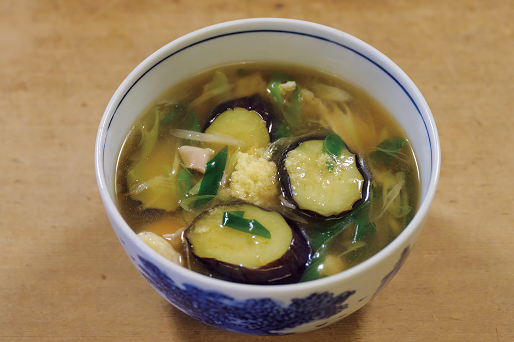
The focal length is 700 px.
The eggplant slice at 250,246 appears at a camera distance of 9 inches.
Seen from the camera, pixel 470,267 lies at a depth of 12 inches.
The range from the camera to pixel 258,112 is 12 inches.
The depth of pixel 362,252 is 10 inches.
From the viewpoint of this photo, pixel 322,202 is 10 inches away.
